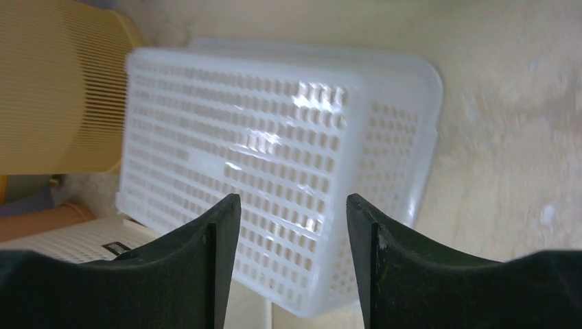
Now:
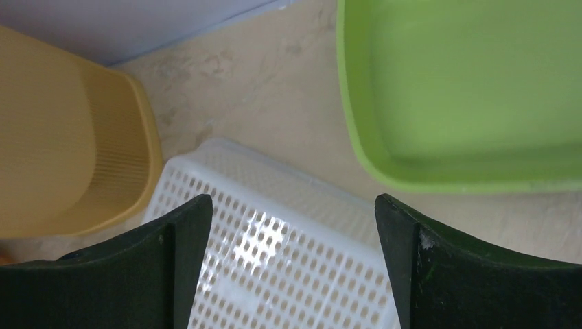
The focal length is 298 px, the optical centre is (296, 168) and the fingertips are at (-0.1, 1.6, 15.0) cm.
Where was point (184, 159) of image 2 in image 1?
[150, 49]
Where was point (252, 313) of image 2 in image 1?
[221, 176]
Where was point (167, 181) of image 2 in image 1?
[138, 75]
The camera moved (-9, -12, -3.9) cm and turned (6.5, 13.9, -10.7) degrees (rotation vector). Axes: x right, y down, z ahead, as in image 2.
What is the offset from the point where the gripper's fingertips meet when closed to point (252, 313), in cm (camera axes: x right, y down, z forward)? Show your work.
Same point in image 1: (221, 176)
Lens distortion: small
Corrected for the turn = (221, 176) rotated by (-6.5, -13.9, 10.7) degrees = (133, 190)
Shift in y = 190 - 313 = -123 px
Pixels from centre = 190 - 168 = 22 px
Depth = (focal length · move down - pixels from centre · move ahead) / shift = (298 · (-12) - 22 · (-3.9)) / (-123) = (-3576 - (-85.8)) / (-123) = -3490.2 / (-123) = 28.4 cm
Right of the camera ≈ -4.3 cm
Down from the camera ≈ 14.0 cm
Offset = (right, down, depth) - fingertips = (-4.3, 14.0, 28.4) - (-0.1, 1.6, 15.0) = (-4.2, 12.4, 13.4) cm
If I closed now, would that point be between the fingertips? no
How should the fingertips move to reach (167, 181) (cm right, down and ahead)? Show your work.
Same point in image 1: (138, 75)
Lens distortion: small
Corrected for the turn = (138, 75) rotated by (-6.5, -13.9, 10.7) degrees = (60, 60)
Shift in y = 60 - 181 = -121 px
Pixels from centre = 60 - 168 = -108 px
Depth = (focal length · move down - pixels from centre · move ahead) / shift = (298 · (-12) - (-108) · (-3.9)) / (-121) = (-3576 - 421.2) / (-121) = -3997.2 / (-121) = 33.0 cm
Right of the camera = (x - centre x) · depth / focal length = (167 - 296) · 33.0 / 298 = -14.3 cm
Down from the camera = (y - centre y) · depth / focal length = (181 - 168) · 33.0 / 298 = 1.4 cm
Offset = (right, down, depth) - fingertips = (-14.3, 1.4, 33.0) - (-0.1, 1.6, 15.0) = (-14.2, -0.2, 18.0) cm
If I closed now, would that point be between the fingertips? no
